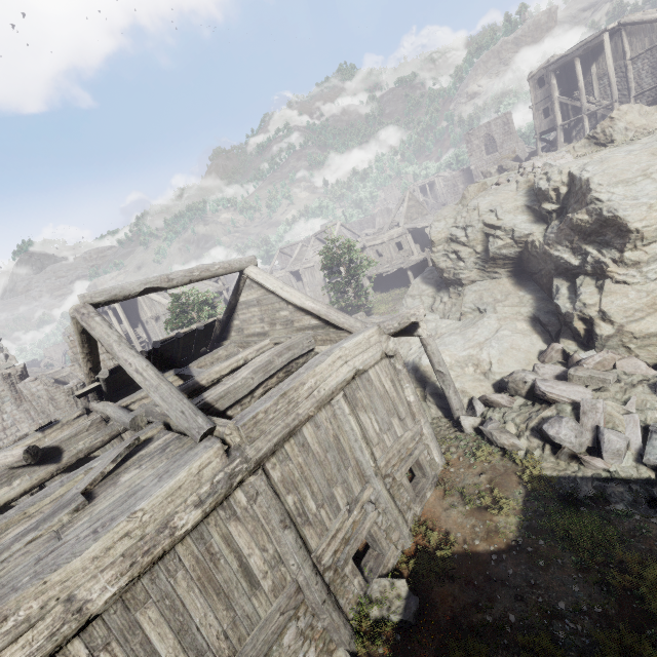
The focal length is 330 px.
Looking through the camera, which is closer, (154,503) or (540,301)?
(154,503)

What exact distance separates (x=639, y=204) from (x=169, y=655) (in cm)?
1425

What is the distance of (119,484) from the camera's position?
5.30 m

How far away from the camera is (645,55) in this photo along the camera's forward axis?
27.0 metres

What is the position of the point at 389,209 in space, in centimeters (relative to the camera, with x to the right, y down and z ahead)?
(1058, -2054, 5691)

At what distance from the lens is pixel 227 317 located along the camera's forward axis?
41.5 feet

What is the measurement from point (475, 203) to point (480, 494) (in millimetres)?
12914

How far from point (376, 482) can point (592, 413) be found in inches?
223

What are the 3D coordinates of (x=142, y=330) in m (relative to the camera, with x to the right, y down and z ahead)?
(-19.00, 0.16, 33.50)

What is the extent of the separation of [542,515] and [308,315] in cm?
749

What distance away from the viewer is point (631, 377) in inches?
347

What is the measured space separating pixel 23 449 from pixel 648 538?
536 inches

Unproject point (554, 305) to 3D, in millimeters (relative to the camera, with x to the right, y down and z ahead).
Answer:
(8113, -828, 11773)

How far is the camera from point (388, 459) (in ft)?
26.3

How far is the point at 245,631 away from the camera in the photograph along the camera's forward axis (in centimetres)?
513

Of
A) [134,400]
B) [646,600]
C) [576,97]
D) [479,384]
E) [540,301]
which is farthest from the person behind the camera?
[576,97]

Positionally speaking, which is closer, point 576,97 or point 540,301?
point 540,301

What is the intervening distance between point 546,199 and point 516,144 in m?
42.7

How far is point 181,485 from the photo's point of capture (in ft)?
15.6

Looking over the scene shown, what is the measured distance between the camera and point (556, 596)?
5.98m

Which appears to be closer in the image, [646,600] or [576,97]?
[646,600]

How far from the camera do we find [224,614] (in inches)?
195

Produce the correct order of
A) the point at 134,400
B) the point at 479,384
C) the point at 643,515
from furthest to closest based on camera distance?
1. the point at 479,384
2. the point at 134,400
3. the point at 643,515
